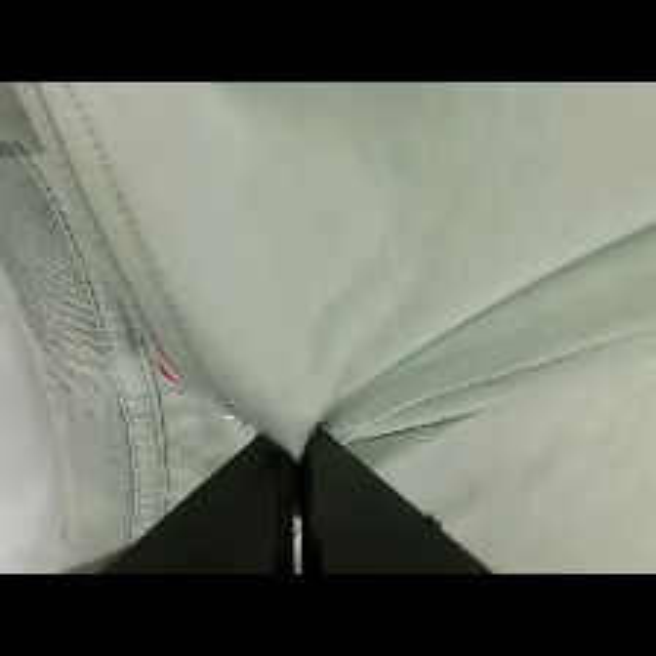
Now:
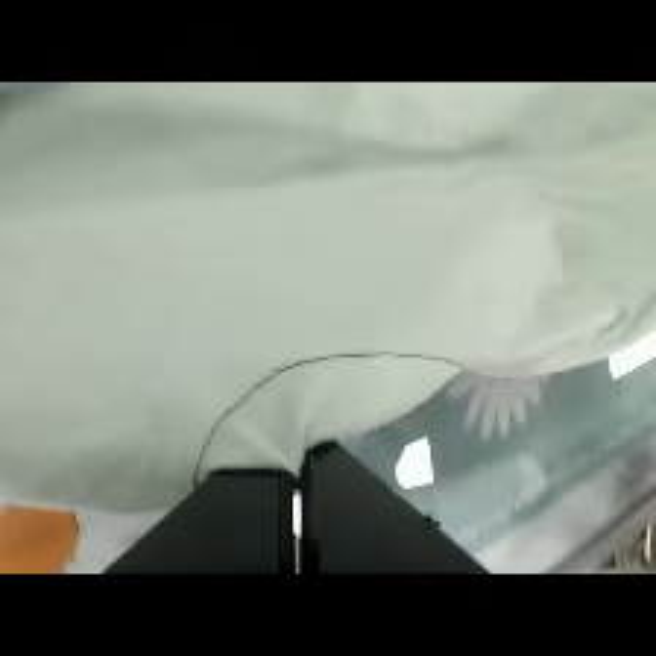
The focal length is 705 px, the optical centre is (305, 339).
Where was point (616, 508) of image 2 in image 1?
out of view
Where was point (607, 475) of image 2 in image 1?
out of view
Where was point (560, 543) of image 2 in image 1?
out of view
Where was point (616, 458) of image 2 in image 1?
out of view
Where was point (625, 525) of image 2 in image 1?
out of view
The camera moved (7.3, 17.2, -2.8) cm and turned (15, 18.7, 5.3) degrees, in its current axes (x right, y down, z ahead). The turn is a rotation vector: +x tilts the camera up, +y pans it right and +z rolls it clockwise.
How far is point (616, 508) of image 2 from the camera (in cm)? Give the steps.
Same point in image 1: out of view, so can't triangulate
Depth ≈ 57.1 cm
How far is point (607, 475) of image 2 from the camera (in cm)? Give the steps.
Same point in image 1: out of view, so can't triangulate
Depth ≈ 55.9 cm
